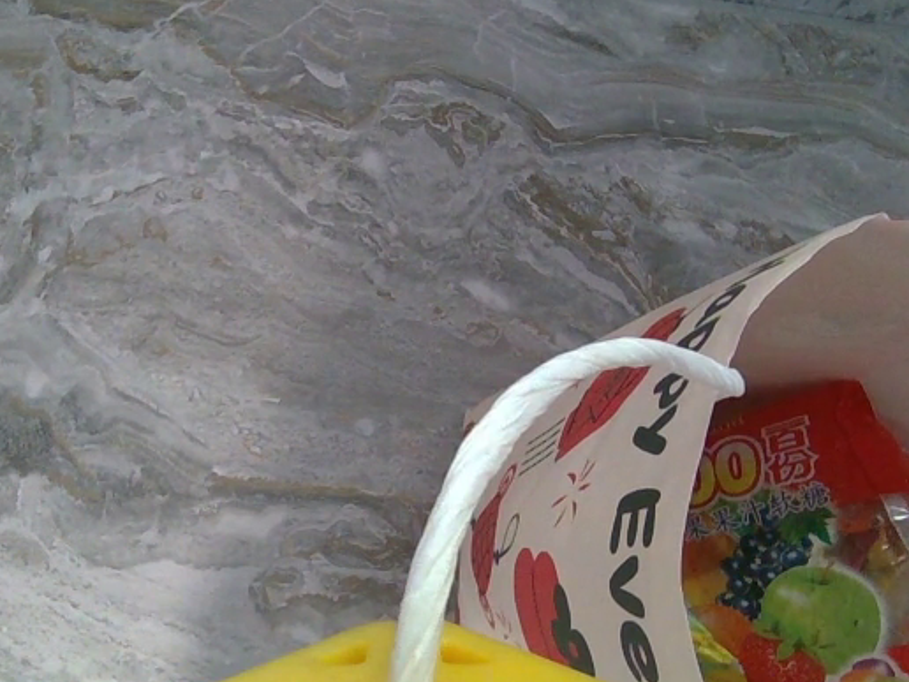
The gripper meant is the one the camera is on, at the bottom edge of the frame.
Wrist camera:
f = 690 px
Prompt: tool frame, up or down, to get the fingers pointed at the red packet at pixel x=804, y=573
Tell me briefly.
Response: It's down in the gripper's frame.

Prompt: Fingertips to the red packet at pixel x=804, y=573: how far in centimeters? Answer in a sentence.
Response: Measured at the fingertips, my distance to the red packet at pixel x=804, y=573 is 21.2 cm.

